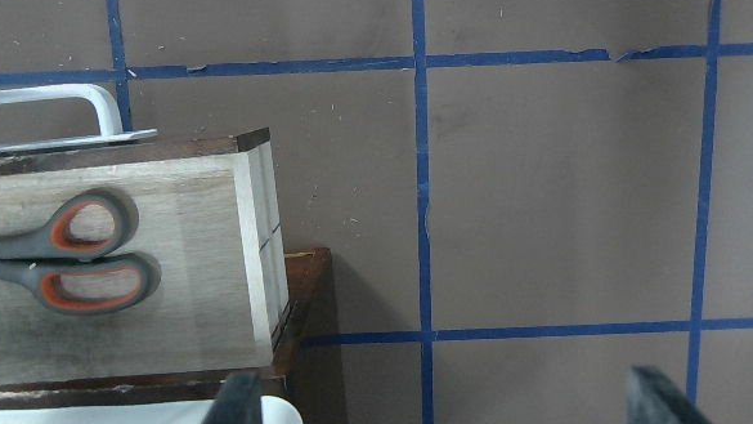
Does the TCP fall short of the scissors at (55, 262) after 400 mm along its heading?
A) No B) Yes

A) No

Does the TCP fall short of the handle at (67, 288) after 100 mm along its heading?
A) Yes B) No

A) Yes

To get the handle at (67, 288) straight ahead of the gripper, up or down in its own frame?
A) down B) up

A) down

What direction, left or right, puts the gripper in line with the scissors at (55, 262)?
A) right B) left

B) left

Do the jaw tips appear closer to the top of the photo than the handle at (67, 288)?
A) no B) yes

A) no

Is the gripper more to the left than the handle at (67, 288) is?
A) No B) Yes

A) No

